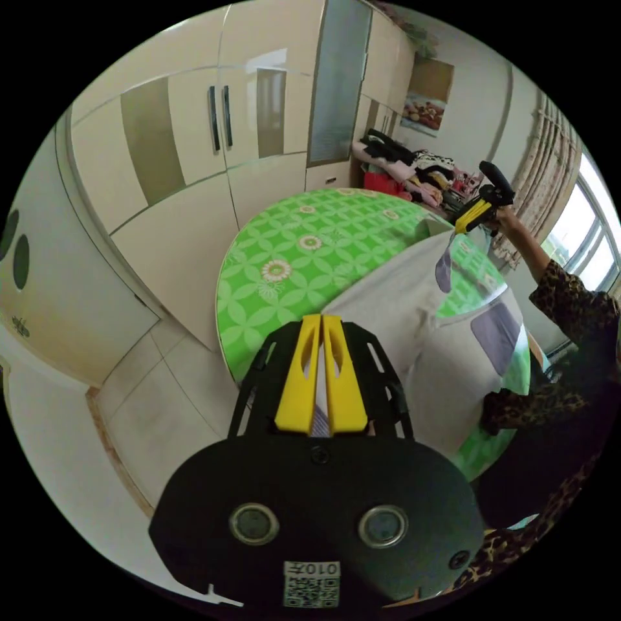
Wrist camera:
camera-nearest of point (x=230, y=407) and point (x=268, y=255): Point (x=268, y=255).
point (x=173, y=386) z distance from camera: 1059 millimeters.
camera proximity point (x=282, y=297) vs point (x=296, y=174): Point (x=282, y=297).
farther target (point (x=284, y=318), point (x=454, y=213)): Point (x=454, y=213).
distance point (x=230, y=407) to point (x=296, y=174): 1597 millimeters.
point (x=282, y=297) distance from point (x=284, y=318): 66 millimeters.
